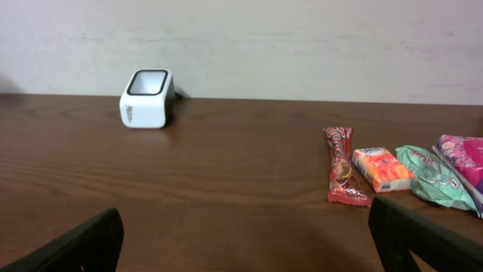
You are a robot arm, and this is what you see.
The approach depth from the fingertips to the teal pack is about 179 mm.
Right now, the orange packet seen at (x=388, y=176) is 310 mm from the gripper tips.
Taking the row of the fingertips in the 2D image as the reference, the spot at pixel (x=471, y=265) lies below it.
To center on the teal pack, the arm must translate right.
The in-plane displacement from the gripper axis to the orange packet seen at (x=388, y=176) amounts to 200 mm right and 116 mm down.
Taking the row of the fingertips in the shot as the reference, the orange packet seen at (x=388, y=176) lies above it.
